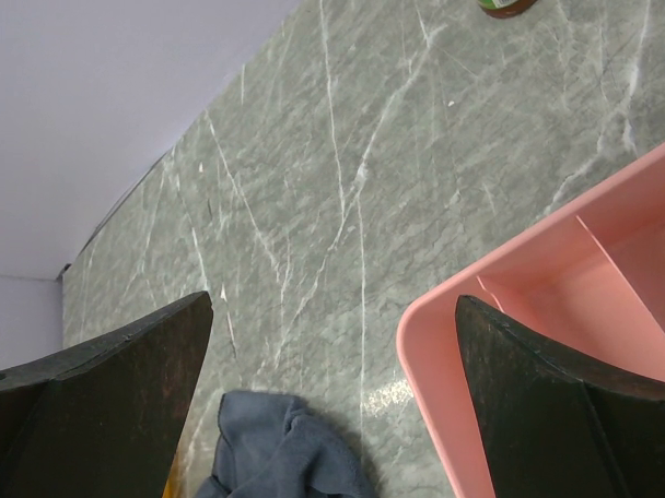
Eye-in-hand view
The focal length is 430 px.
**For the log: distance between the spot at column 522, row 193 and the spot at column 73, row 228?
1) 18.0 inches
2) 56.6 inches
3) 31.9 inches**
3)

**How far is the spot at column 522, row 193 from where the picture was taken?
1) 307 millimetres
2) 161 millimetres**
1)

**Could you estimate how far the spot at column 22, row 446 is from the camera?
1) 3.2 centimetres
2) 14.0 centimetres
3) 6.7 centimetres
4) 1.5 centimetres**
3)

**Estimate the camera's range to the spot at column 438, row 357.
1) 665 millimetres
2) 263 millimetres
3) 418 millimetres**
2)

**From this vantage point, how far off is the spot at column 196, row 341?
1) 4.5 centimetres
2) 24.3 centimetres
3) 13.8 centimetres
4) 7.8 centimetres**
3)

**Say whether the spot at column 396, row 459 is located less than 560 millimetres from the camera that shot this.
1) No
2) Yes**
2)

